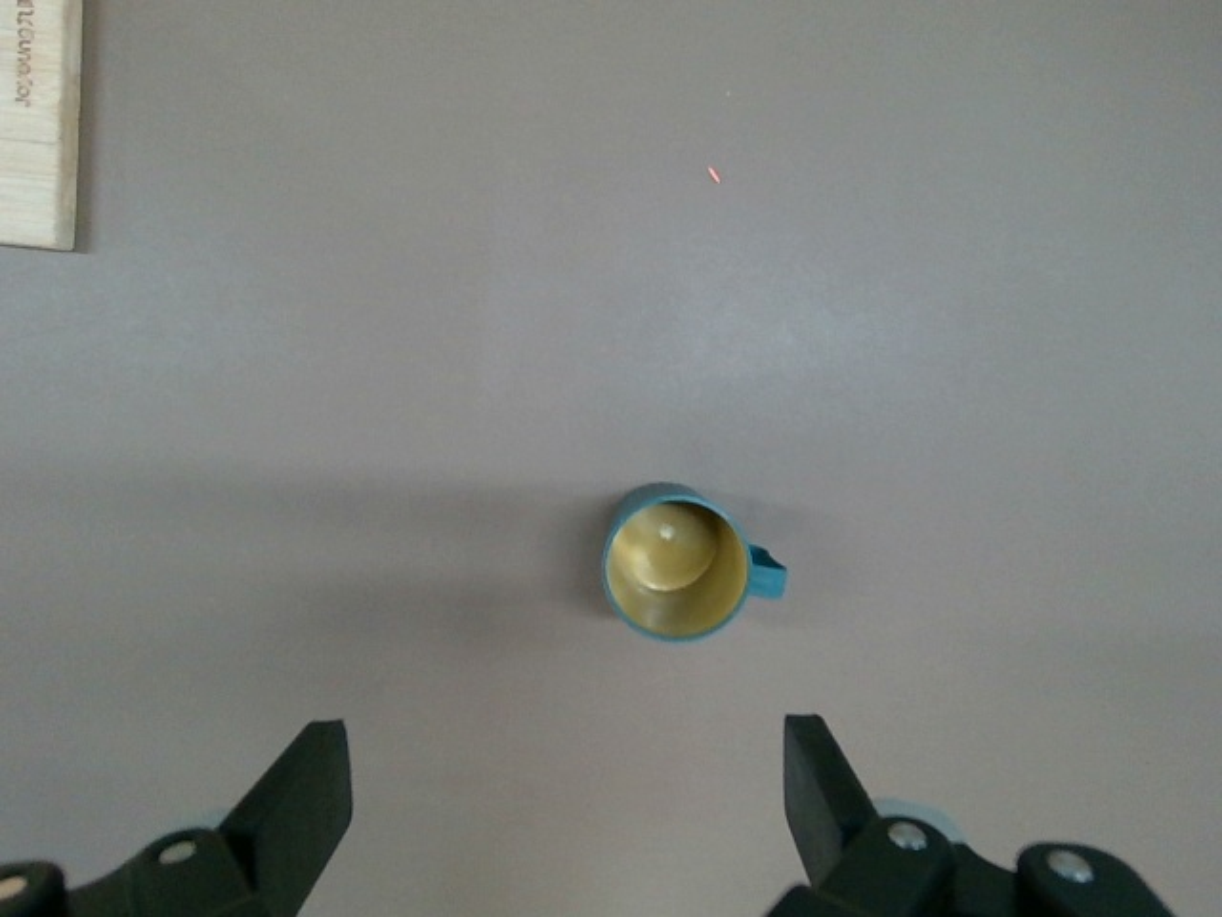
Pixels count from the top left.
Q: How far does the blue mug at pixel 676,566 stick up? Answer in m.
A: It's 0.081 m tall.
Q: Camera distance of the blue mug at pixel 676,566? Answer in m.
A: It's about 0.498 m away.
